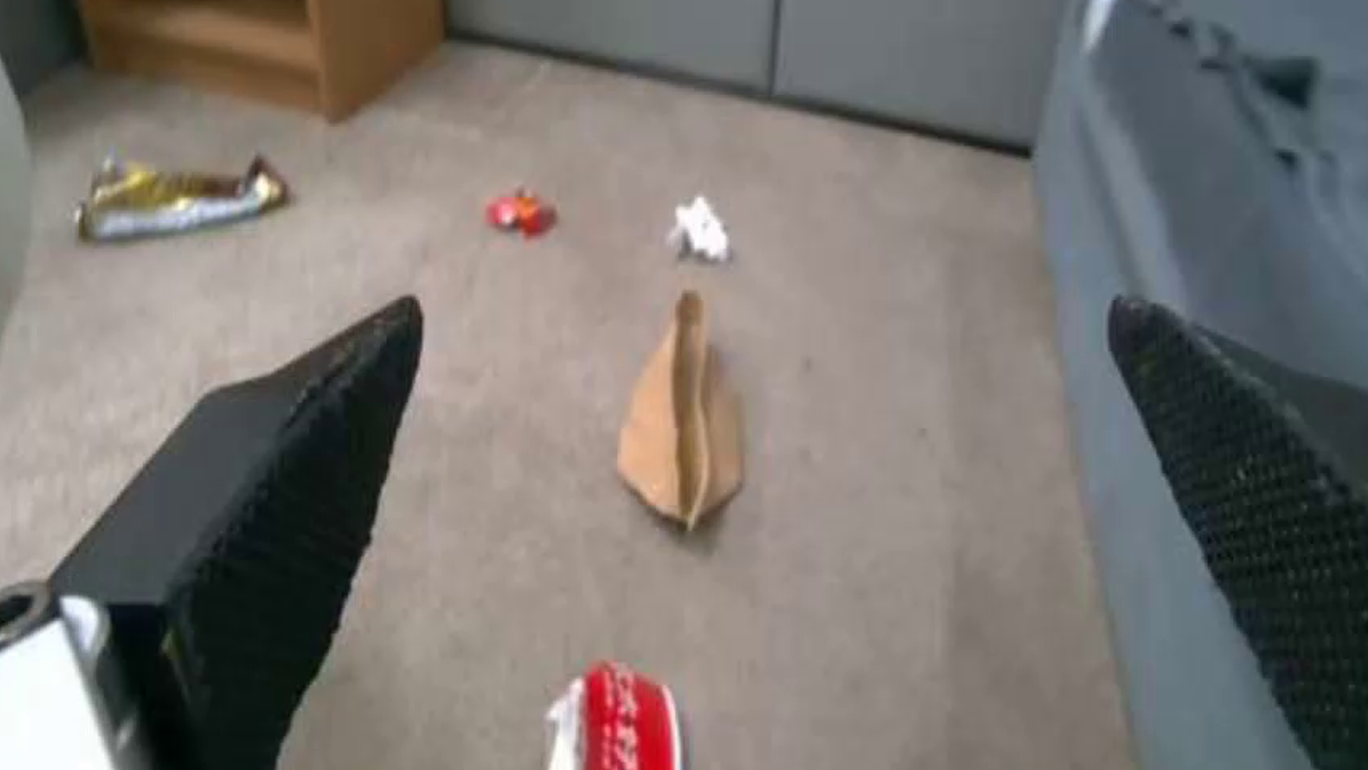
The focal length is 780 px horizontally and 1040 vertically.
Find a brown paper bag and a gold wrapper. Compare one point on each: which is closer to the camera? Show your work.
Brown paper bag: pixel (680, 438), depth ≈ 63.4 cm
Gold wrapper: pixel (135, 198), depth ≈ 82.4 cm
Comparison: 63.4 < 82.4
Answer: brown paper bag
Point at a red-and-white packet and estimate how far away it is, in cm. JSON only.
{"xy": [616, 756], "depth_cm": 44.0}
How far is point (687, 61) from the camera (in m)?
1.24
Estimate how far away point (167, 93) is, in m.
1.08
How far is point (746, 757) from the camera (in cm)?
46.9
